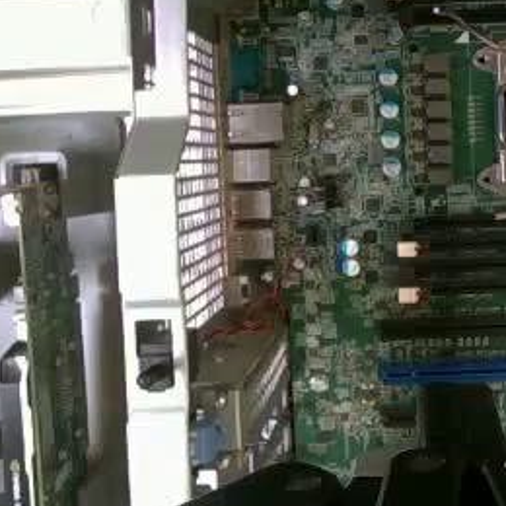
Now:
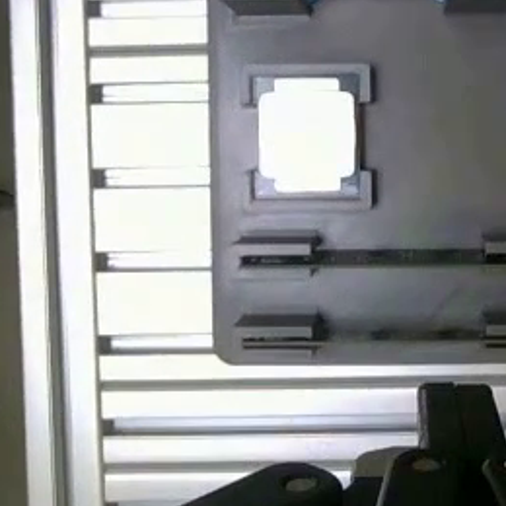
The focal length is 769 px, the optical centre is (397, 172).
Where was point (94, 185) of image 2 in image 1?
out of view
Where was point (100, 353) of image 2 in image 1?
out of view
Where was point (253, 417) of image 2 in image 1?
out of view
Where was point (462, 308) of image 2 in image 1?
out of view
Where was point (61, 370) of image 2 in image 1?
out of view
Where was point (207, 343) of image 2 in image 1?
out of view
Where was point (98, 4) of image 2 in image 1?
out of view
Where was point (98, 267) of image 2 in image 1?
out of view
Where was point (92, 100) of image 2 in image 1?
out of view
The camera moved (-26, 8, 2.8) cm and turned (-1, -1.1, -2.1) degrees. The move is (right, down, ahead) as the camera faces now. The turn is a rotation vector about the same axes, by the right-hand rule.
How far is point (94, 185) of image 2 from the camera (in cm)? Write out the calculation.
Same point in image 1: out of view, so can't triangulate
Depth ~ 36.5 cm
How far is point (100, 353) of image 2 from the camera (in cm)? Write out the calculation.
Same point in image 1: out of view, so can't triangulate
Depth ~ 36.6 cm
